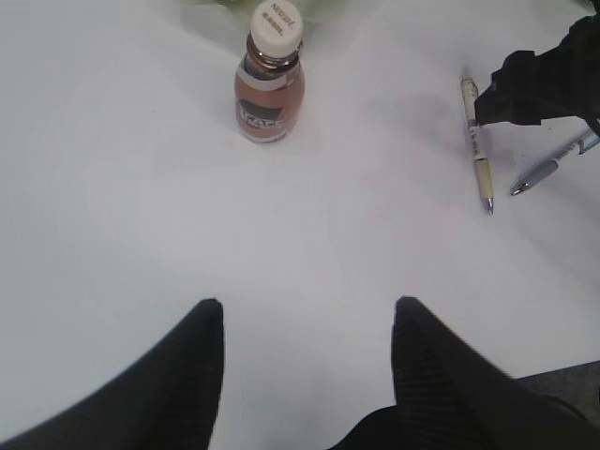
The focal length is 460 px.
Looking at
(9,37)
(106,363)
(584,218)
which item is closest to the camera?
(106,363)

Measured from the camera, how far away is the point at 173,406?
0.260 ft

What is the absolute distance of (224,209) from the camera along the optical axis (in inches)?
16.83

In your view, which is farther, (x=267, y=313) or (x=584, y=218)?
(x=584, y=218)

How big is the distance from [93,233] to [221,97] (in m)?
0.17

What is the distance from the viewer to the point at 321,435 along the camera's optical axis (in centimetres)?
40.9

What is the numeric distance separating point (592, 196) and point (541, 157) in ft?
0.21

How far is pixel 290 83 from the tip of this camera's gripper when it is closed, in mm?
250

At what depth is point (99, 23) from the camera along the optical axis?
44.0 cm

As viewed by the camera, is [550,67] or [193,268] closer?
[550,67]

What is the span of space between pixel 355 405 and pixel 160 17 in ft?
1.33

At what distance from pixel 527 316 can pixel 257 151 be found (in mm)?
303

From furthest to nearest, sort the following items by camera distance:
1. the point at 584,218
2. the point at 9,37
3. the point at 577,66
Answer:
1. the point at 584,218
2. the point at 9,37
3. the point at 577,66

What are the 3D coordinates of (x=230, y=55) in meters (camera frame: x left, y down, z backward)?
(0.068, -0.150, -0.450)

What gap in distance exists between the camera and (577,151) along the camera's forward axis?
474 millimetres

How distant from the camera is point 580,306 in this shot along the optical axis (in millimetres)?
454

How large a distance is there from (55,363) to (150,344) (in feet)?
0.25

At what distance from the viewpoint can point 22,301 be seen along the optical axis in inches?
15.59

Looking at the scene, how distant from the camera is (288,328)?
0.42 meters

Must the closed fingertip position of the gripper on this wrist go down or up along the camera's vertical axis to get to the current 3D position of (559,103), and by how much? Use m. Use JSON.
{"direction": "up", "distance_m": 0.106}

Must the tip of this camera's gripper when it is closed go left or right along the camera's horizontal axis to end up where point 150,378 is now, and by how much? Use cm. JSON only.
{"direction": "left", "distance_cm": 2.8}

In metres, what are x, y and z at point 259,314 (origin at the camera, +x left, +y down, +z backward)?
(0.037, 0.094, -0.417)

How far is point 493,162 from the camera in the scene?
1.526ft

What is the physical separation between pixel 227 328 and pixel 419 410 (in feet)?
1.09

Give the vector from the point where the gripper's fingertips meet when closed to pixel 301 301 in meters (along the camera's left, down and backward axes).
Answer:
(0.001, 0.052, -0.303)

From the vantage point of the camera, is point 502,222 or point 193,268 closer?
point 193,268

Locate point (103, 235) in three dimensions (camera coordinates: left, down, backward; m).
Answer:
(0.175, 0.023, -0.412)
